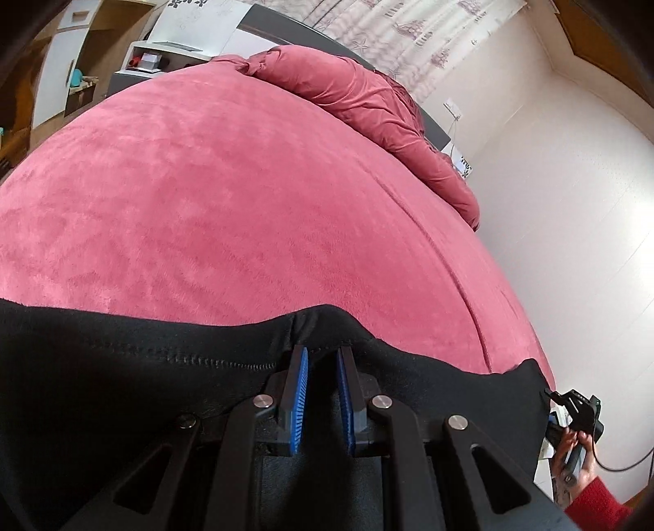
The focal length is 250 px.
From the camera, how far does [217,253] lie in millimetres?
163

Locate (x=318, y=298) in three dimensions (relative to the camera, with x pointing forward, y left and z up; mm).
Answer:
(199, 3, -10)

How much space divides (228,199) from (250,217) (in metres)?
0.027

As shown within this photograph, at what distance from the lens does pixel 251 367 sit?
12.0 centimetres

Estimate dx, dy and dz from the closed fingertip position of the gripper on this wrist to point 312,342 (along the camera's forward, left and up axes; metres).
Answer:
(0.013, 0.005, 0.002)

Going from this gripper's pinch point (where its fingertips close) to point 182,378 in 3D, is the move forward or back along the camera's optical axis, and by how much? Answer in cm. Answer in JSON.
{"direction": "back", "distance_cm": 3.4}

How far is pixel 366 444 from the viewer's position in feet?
0.217

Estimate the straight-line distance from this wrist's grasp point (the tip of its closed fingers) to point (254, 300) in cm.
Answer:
6.0

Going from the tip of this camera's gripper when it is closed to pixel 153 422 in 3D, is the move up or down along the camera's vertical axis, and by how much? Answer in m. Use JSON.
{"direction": "down", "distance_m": 0.024}

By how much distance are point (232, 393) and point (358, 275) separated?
0.178 m

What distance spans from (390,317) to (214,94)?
50.9 centimetres

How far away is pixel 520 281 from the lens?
5.161 ft

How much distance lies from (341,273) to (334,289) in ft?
0.087

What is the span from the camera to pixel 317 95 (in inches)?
31.24

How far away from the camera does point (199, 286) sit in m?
0.142

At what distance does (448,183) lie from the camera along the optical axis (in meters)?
1.203

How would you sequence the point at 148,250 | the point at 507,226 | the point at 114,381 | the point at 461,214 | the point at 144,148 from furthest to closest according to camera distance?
the point at 507,226 → the point at 461,214 → the point at 144,148 → the point at 148,250 → the point at 114,381

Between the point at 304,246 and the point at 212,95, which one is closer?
the point at 304,246

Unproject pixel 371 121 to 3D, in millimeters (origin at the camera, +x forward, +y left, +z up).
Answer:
(920, -216, 717)

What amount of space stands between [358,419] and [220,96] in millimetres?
559

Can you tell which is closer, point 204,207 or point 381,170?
point 204,207

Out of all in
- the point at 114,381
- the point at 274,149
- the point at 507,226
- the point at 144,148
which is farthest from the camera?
the point at 507,226

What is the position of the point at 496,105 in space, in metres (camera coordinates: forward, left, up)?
(1.546, -1.711, 1.771)

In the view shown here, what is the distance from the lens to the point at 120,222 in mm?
125

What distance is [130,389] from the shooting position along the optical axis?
8.0 cm

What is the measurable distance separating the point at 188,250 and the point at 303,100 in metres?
0.936
